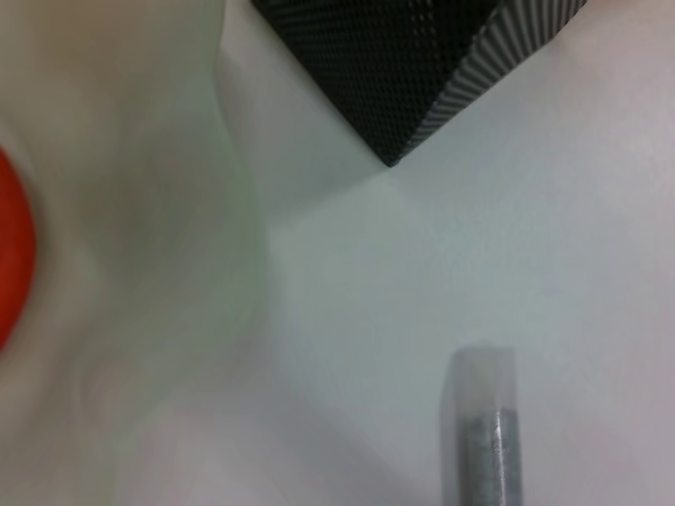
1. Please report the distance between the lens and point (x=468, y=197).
around 0.202 metres
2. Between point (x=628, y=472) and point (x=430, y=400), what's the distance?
around 0.062 metres
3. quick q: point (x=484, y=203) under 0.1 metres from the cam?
no
